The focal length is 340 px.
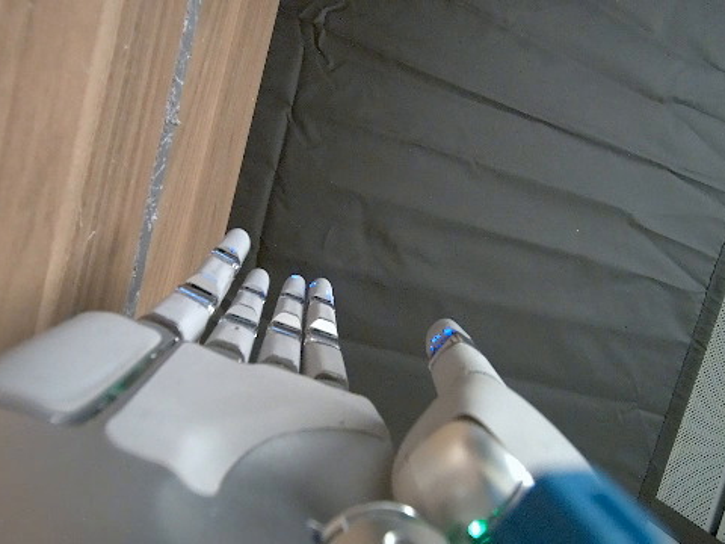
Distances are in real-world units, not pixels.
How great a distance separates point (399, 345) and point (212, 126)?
1.244ft

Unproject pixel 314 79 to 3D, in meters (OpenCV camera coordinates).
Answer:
(-0.070, -0.252, 0.484)

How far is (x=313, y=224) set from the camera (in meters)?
0.495

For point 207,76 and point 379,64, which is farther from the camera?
point 379,64

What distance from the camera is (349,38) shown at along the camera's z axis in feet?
1.611

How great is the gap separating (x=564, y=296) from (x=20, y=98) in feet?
2.159

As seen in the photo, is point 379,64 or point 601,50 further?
point 601,50

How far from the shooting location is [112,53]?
0.146 meters

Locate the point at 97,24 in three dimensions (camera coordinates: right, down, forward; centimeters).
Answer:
(-11.0, -9.4, 13.3)

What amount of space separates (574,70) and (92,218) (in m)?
0.664

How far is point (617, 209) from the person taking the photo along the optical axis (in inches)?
23.43

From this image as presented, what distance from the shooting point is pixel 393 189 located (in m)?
0.517

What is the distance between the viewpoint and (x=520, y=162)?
556 millimetres

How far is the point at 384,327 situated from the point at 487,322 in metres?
0.168

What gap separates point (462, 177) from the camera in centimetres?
53.8

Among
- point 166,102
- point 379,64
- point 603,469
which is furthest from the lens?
point 603,469

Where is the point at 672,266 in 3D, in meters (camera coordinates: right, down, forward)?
(0.516, -0.006, 0.624)

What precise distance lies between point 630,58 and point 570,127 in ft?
0.451

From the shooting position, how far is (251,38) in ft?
1.219

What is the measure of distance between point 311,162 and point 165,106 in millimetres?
292

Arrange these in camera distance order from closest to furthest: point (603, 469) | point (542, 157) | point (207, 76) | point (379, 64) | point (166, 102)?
point (166, 102) < point (207, 76) < point (379, 64) < point (542, 157) < point (603, 469)

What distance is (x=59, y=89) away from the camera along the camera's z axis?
0.120m

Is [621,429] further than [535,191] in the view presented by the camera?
Yes
